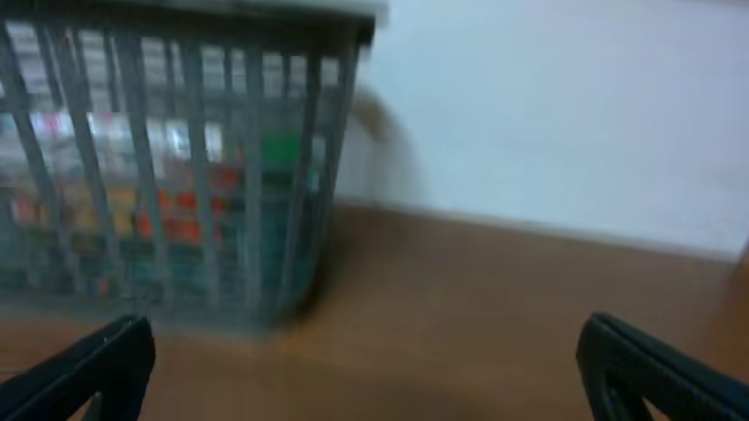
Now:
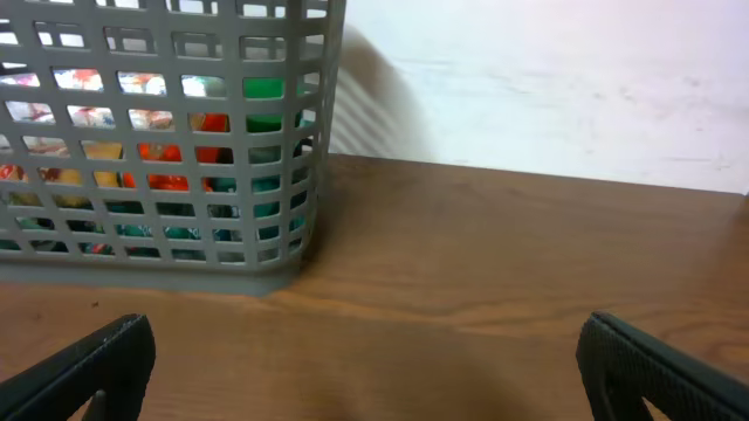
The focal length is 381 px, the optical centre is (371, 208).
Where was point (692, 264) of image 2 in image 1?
[687, 326]
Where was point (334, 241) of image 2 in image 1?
[333, 286]
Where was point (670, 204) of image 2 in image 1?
[665, 263]
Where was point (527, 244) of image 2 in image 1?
[523, 298]
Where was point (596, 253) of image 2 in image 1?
[591, 310]
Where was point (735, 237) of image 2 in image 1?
[730, 300]
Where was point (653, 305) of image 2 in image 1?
hidden
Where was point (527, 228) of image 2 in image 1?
[523, 281]
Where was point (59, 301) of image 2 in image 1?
[60, 334]
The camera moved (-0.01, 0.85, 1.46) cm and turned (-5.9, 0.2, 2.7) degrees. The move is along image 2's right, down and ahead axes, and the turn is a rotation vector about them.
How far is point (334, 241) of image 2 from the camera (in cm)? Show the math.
Same point in image 1: (333, 286)
Lens distortion: small
With the camera's turn undone = (333, 286) rotated by (5.9, -0.2, -2.7) degrees = (335, 248)
Disparity in y = 248 − 241 = 7 px, too small to triangulate
Depth by eye ≈ 41.8 cm
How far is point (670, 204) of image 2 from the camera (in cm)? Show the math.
Same point in image 1: (665, 263)
Lens distortion: small
With the camera's turn undone = (665, 263) rotated by (5.9, -0.2, -2.7) degrees = (662, 210)
Disparity in x = 662 − 670 = -8 px, too small to triangulate
Depth by eye ≈ 55.6 cm
